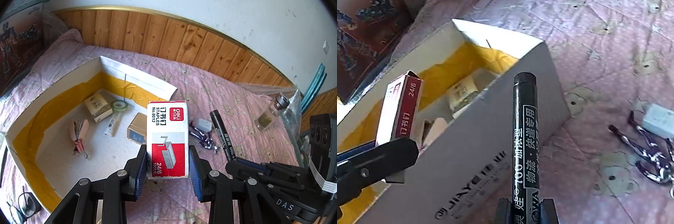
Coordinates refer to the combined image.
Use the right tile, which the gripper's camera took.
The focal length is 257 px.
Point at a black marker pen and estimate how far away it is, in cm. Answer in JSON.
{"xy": [524, 174], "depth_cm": 12.4}
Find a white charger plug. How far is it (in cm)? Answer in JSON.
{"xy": [663, 122], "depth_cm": 25.4}
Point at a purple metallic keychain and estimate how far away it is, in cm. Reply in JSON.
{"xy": [657, 162], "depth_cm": 23.7}
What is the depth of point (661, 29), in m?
0.366
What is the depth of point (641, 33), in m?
0.375
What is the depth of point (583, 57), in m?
0.390
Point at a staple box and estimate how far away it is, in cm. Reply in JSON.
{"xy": [400, 112], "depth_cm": 14.4}
